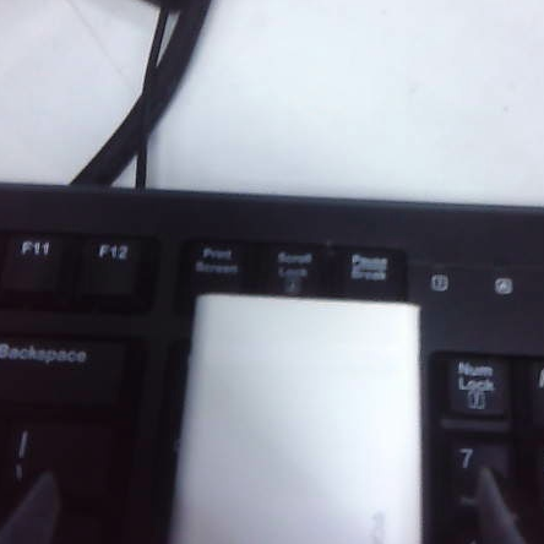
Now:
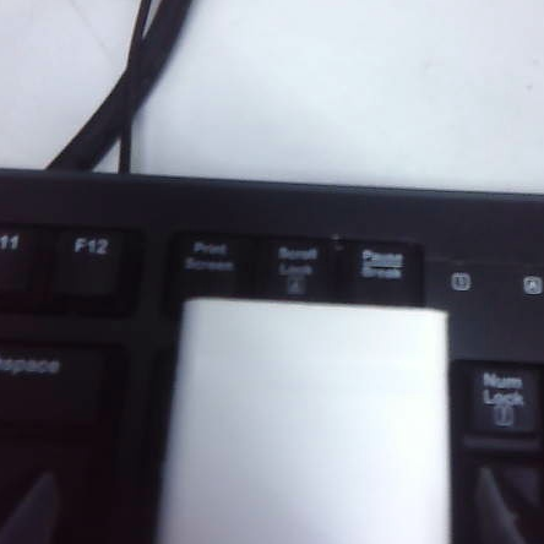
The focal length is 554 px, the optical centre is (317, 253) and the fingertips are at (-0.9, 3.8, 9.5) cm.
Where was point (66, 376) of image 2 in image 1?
[92, 365]
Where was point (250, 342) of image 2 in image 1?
[252, 330]
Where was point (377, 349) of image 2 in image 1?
[359, 337]
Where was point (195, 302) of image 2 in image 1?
[206, 297]
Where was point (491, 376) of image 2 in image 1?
[465, 365]
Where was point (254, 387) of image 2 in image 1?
[256, 368]
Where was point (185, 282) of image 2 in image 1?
[196, 283]
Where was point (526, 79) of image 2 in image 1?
[504, 102]
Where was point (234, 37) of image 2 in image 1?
[240, 62]
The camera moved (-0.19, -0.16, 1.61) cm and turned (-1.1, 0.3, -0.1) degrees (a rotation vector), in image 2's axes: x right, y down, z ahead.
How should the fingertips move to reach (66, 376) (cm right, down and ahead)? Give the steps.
Match in image 1: (92, 365)
Lens distortion: small
With the camera's turn undone = (92, 365) rotated by (1.1, -0.3, 0.1) degrees = (89, 354)
Shift in x = 89 − 66 = 23 px
Pixels from centre = 89 − 317 = -228 px
Depth = (focal length × move right − pixels from centre × move ahead) ÷ shift = (554 × (-0.19) − (-228) × 1.61) ÷ 23 = (-105.26 − (-367.08)) ÷ 23 = 261.82 ÷ 23 = 11.4 cm
Right of the camera = (x − centre x) × depth ÷ focal length = (66 − 317) × 11.4 ÷ 554 = -5.2 cm
Down from the camera = (y − centre y) × depth ÷ focal length = (376 − 253) × 11.4 ÷ 554 = 2.5 cm
From the fingertips = (right, down, depth) − fingertips = (-5.2, 2.5, 11.4) − (-0.9, 3.8, 9.5) = (-4.3, -1.3, 1.9) cm
Between the fingers? no
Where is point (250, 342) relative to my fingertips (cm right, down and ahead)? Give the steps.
Match in image 1: (252, 330)
Lens distortion: small
With the camera's turn undone = (252, 330) rotated by (1.1, -0.3, 0.1) degrees = (249, 319)
Shift in y = 319 − 342 = -23 px
Pixels from centre = 319 − 253 = 66 px
Depth = (focal length × move down − pixels from centre × move ahead) ÷ shift = (554 × (-0.16) − 66 × 1.61) ÷ (-23) = (-88.64 − 106.26) ÷ (-23) = -194.9 ÷ (-23) = 8.5 cm
Right of the camera = (x − centre x) × depth ÷ focal length = (250 − 317) × 8.5 ÷ 554 = -1.0 cm
Down from the camera = (y − centre y) × depth ÷ focal length = (342 − 253) × 8.5 ÷ 554 = 1.4 cm
From the fingertips = (right, down, depth) − fingertips = (-1.0, 1.4, 8.5) − (-0.9, 3.8, 9.5) = (-0.1, -2.4, -1.0) cm
Between the fingers? no
